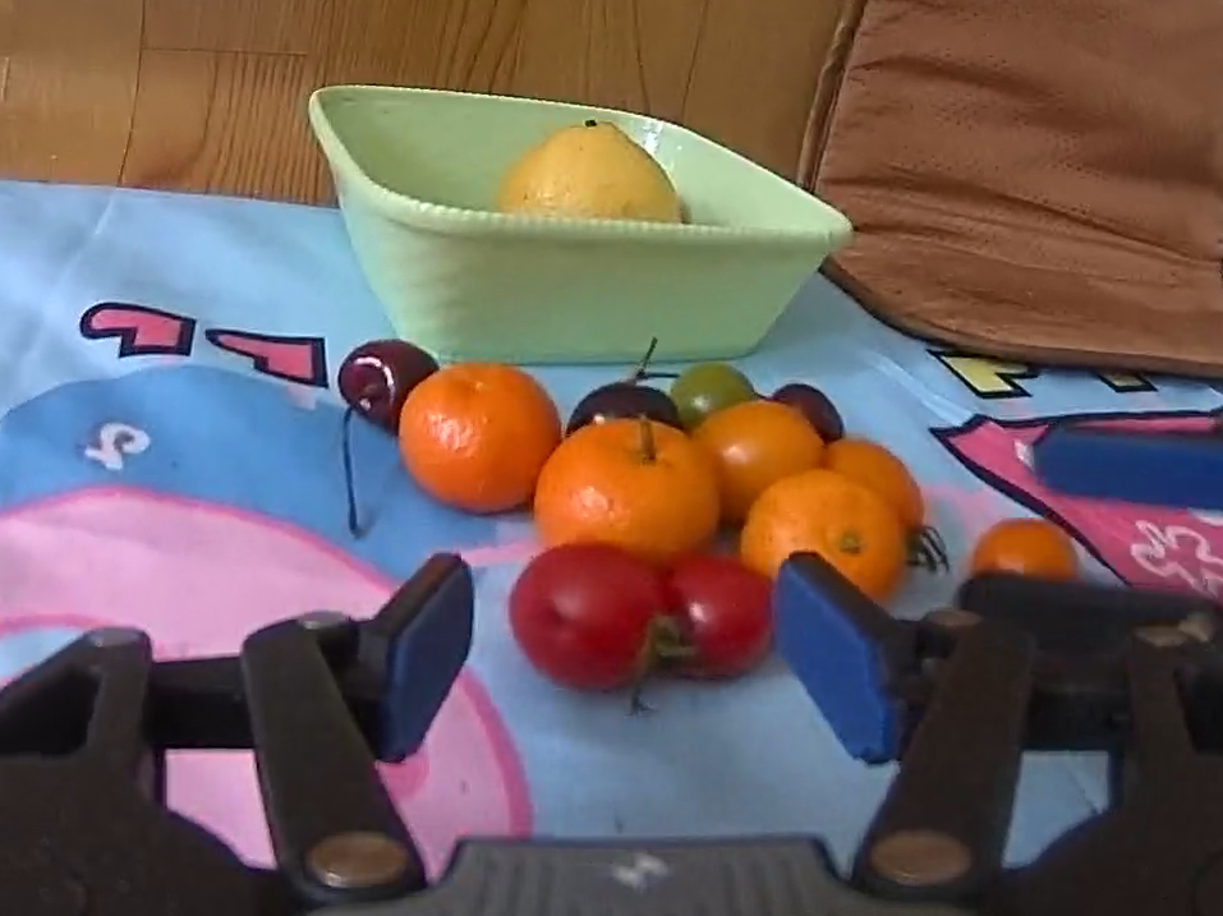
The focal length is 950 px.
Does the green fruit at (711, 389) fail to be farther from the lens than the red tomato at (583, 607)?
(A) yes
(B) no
B
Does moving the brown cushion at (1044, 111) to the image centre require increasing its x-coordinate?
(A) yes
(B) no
B
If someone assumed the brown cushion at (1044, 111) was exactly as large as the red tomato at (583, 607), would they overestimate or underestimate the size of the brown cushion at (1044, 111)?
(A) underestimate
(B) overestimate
A
